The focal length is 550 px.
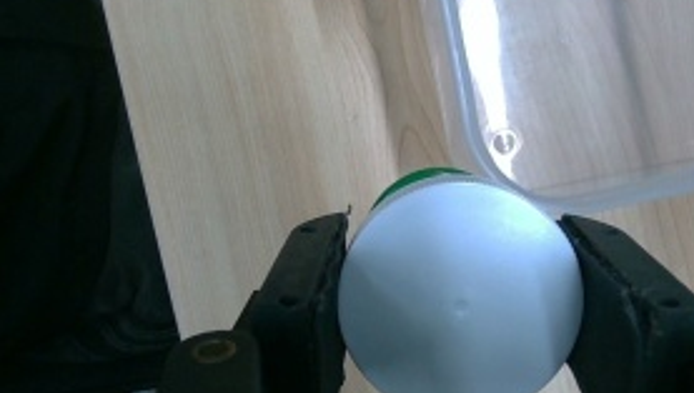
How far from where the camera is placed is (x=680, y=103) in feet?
0.854

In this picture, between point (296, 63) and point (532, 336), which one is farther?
point (296, 63)

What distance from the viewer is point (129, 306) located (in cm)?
39.8

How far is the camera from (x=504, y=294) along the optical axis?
0.273 ft

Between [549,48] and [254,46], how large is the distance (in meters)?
0.147

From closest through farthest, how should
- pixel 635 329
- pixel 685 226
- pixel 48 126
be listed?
1. pixel 635 329
2. pixel 685 226
3. pixel 48 126

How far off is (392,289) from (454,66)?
0.206 metres

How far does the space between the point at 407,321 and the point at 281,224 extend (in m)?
0.195

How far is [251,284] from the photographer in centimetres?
27.7

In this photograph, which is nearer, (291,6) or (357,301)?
(357,301)

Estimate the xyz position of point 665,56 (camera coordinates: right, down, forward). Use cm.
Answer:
(16.0, -7.1, 26.1)

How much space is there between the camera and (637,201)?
0.857 feet

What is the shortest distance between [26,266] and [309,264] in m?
0.324

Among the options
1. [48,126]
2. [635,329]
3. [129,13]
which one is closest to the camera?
[635,329]

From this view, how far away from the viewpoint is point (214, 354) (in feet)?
0.230

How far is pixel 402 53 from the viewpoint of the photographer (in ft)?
0.892

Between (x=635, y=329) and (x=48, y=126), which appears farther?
(x=48, y=126)

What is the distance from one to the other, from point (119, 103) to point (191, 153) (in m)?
0.108

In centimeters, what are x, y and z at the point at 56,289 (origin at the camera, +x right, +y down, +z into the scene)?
(-18.4, 6.0, 36.5)

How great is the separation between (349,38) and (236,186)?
92mm

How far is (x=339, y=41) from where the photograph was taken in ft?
0.902

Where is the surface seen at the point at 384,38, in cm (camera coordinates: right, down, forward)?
(1.9, -7.8, 27.3)

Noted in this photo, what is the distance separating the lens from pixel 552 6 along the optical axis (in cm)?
26.5
